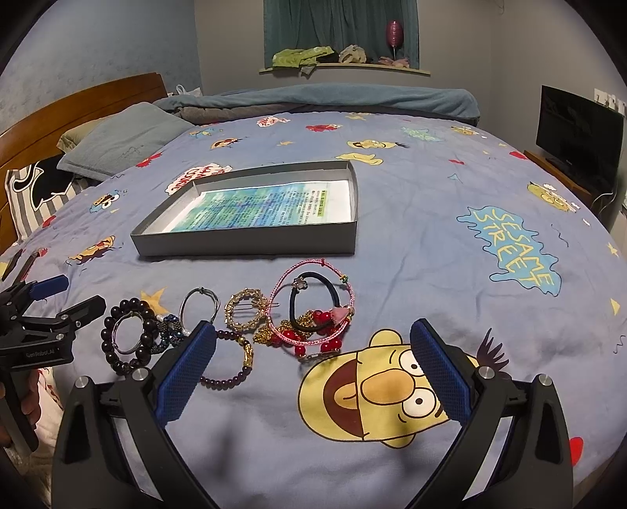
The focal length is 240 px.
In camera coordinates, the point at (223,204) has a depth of 0.366 m.
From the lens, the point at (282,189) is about 0.377 m away.
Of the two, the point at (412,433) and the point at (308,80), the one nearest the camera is the point at (412,433).
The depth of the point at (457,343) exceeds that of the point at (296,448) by 0.029 m.
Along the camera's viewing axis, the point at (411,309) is 0.172 m out.
